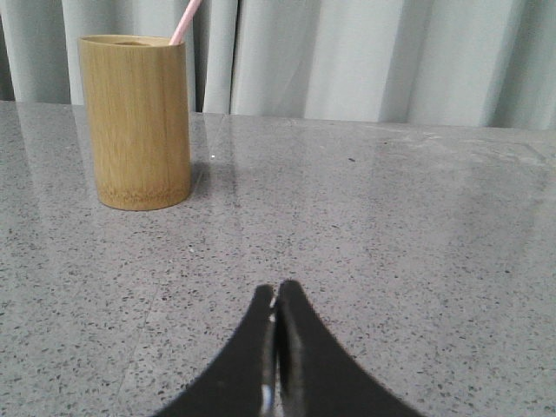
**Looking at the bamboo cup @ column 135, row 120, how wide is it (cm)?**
approximately 7.3 centimeters

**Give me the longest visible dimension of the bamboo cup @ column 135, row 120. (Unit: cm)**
approximately 14.6 centimeters

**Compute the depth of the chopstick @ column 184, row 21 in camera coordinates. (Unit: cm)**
approximately 33.8 centimeters

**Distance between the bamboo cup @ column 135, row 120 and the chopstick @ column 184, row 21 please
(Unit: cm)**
approximately 9.1 centimeters

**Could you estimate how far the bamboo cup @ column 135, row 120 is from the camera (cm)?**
approximately 31.3 centimeters

